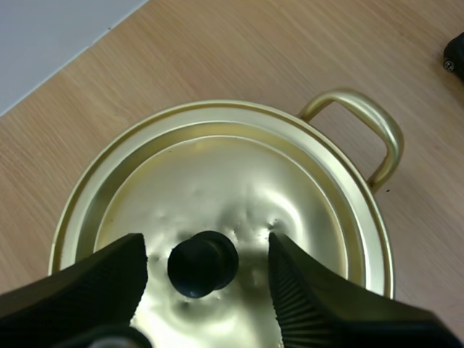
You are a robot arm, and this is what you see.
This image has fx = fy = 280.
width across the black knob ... 1.3 in.
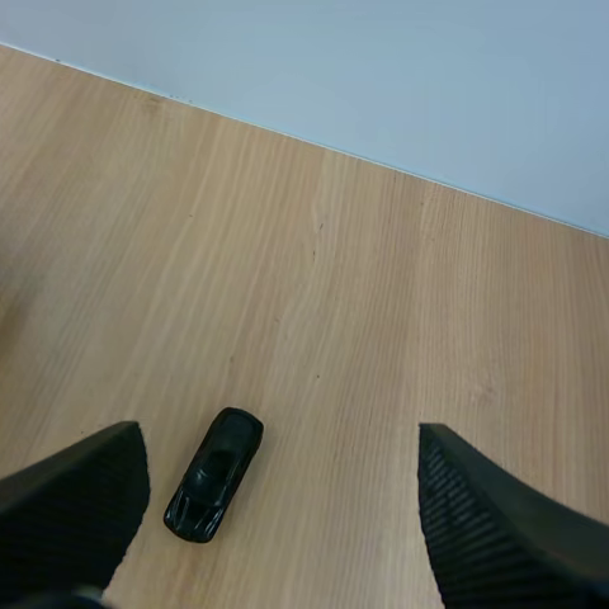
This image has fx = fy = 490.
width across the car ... 1.1 in.
